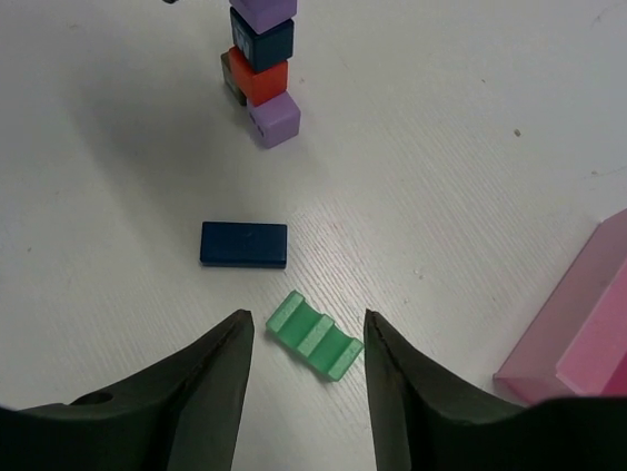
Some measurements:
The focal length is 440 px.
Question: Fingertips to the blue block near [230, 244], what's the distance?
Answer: About 17.0 cm.

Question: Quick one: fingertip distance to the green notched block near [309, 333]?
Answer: About 13.2 cm.

